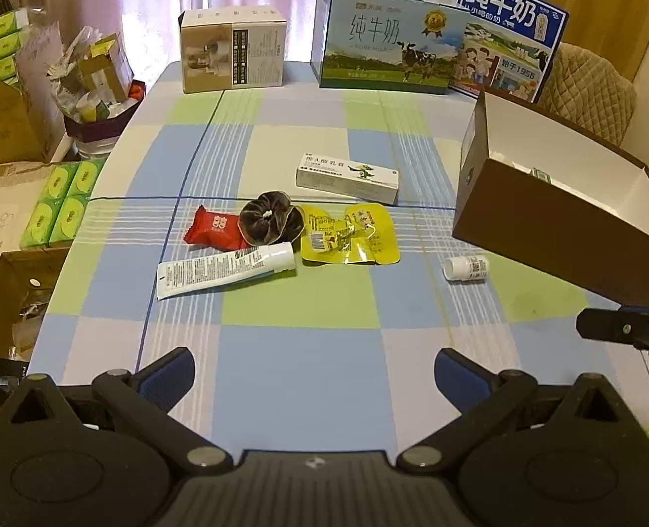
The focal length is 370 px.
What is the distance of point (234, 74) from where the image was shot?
58.2 centimetres

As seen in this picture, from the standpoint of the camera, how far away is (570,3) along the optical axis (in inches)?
22.55

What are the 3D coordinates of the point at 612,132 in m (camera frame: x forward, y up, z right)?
(0.803, 0.391, 0.866)

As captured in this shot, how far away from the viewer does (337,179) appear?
1.452 ft

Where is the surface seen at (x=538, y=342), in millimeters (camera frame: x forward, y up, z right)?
(349, -86, 233)

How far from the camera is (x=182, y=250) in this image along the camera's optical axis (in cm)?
37.6

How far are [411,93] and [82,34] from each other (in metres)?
1.035

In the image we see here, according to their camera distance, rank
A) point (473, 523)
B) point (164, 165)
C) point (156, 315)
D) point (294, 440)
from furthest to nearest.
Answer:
1. point (164, 165)
2. point (156, 315)
3. point (294, 440)
4. point (473, 523)

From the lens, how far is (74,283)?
327 millimetres

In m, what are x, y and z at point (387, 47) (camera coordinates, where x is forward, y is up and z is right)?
(0.593, 0.400, 0.119)

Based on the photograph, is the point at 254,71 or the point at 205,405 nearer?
the point at 205,405

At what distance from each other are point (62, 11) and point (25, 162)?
84.6 cm

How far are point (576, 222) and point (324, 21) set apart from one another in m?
0.513

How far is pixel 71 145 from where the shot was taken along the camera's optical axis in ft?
3.296

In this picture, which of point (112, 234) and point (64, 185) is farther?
point (64, 185)

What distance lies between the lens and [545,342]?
1.148 ft

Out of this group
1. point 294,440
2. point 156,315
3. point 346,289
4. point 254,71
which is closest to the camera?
point 294,440

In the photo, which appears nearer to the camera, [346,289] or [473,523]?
[473,523]

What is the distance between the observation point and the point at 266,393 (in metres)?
0.290

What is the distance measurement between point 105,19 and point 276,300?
5.279 ft

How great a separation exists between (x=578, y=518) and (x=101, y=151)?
126.9 centimetres

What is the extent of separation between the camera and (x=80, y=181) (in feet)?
2.212

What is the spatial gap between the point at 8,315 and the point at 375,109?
78.5cm
